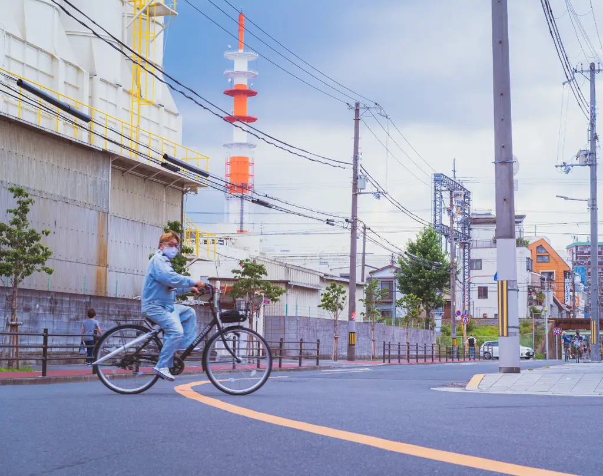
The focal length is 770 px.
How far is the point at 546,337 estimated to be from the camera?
6594 cm

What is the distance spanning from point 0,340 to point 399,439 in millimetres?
17930

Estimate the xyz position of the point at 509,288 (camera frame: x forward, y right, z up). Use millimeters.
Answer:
(15023, 4054, -995)

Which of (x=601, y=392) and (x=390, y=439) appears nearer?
(x=390, y=439)

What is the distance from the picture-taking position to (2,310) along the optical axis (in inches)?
842

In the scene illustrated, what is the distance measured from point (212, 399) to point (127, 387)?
132cm

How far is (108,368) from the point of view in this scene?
28.9 feet

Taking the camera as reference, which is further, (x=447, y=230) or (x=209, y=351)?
(x=447, y=230)

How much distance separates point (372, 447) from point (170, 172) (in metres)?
28.4

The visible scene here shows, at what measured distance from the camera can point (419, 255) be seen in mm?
64562

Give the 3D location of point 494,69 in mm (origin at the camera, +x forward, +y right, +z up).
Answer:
(16188, 4058, 3538)

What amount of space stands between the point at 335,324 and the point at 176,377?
22.1m

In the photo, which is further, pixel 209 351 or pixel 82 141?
pixel 82 141

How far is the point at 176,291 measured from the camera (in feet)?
28.0

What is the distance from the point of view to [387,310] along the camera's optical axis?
79.9m

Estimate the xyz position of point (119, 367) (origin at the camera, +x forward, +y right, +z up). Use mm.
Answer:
(8758, -2068, -1478)

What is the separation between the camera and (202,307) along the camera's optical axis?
101ft

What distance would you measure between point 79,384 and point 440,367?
58.2 feet

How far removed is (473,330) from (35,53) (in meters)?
55.6

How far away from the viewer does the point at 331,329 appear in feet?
131

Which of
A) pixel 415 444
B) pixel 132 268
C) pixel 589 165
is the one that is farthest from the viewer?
pixel 589 165

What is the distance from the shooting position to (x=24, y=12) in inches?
1120

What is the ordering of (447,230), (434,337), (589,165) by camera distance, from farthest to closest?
(447,230) > (434,337) > (589,165)
